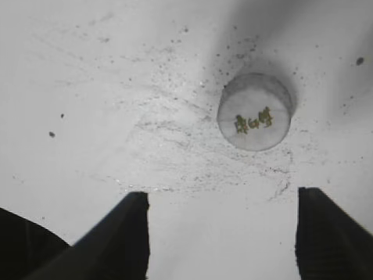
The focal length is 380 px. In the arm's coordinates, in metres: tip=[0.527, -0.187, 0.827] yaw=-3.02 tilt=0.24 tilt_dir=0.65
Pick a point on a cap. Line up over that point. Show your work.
Cap: pixel (253, 112)
Where the gripper would land: (242, 151)
Offset right in the image ≈ 0.004 m
Offset up in the image ≈ 0.019 m
Image right, in the arm's axes = (cos(yaw), sin(yaw)) = (cos(-3.02), sin(-3.02)) = (-0.993, -0.121)
Image up, in the arm's axes = (-sin(yaw), cos(yaw)) = (0.121, -0.993)
Move = offset right × image right + offset up × image up = 0.004 × (-0.993, -0.121) + 0.019 × (0.121, -0.993) = (-0.002, -0.019) m
Target = tip + move = (0.527, -0.187) + (-0.002, -0.019) = (0.525, -0.206) m
Length of the move = √((-0.002)² + (-0.019)²) = 0.019 m
Lined up before the move (within 0.02 m)? 0.019 < 0.02, so yes
